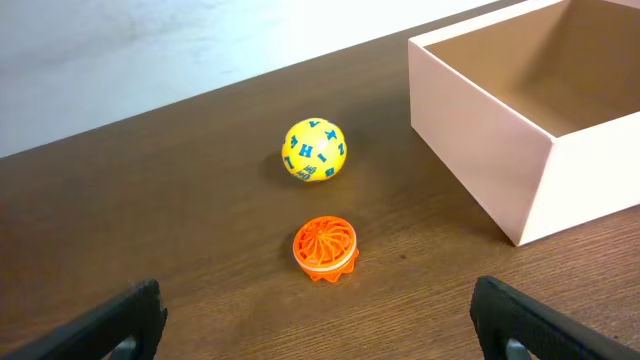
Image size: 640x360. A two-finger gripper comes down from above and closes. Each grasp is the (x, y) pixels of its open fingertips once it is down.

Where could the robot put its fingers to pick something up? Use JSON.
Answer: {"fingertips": [[272, 164], [358, 143]]}

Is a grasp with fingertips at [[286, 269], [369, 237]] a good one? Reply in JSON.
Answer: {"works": true}

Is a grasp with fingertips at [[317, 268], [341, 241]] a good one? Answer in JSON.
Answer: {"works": false, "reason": "too_narrow"}

